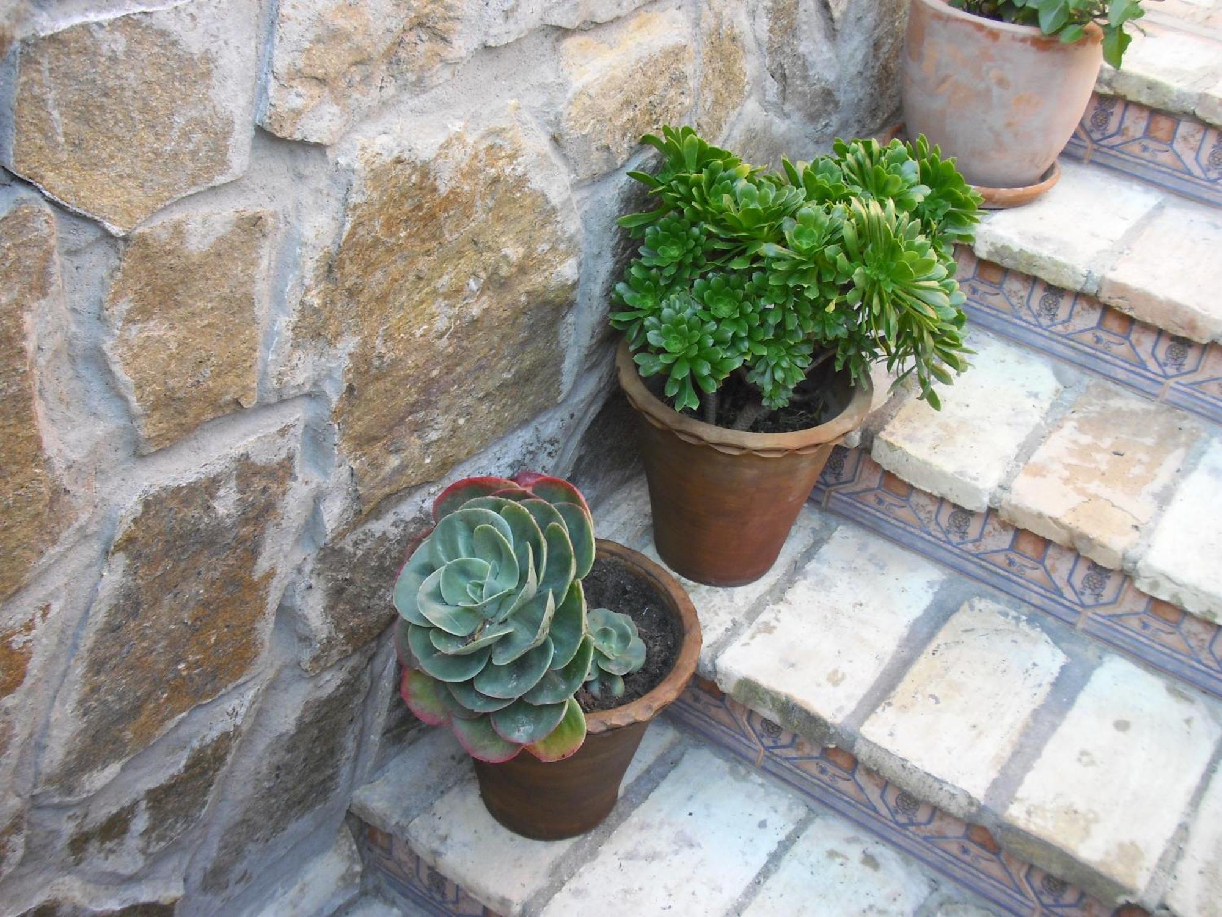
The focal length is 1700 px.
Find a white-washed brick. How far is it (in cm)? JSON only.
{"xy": [831, 627], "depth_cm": 172.0}
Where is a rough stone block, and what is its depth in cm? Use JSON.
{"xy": [442, 299], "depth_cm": 143.3}
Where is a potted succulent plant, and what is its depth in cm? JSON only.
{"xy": [776, 329], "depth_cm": 156.1}
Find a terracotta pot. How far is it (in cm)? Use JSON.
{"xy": [605, 736], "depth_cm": 150.9}
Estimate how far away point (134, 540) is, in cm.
128.9
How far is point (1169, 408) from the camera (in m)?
1.85
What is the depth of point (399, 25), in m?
1.29
